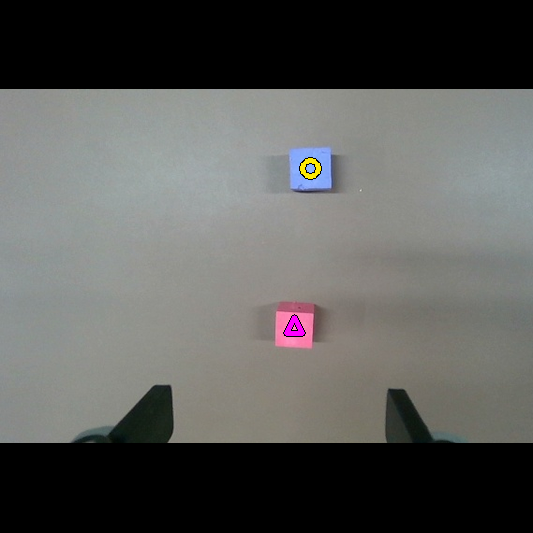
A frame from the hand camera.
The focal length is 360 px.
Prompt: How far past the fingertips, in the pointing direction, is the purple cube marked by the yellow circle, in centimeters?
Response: 38.7 centimeters.

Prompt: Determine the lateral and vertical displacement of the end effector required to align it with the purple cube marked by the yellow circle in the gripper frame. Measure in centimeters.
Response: 2.1 centimeters right / 18.2 centimeters up.

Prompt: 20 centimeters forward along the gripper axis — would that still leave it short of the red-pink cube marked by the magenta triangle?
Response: Yes.

